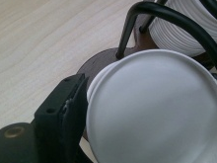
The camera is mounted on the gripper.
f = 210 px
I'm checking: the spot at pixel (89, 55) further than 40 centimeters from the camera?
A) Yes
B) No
B) No
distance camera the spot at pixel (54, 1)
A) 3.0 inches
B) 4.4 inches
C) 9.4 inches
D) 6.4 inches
C) 9.4 inches
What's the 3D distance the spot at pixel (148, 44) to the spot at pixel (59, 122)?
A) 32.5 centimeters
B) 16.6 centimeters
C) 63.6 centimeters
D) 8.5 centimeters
B) 16.6 centimeters
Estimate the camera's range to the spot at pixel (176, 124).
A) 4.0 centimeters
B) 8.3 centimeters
B) 8.3 centimeters
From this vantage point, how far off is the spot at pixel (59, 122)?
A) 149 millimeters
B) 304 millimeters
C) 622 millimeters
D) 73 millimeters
D) 73 millimeters
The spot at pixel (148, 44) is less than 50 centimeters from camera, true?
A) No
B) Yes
B) Yes
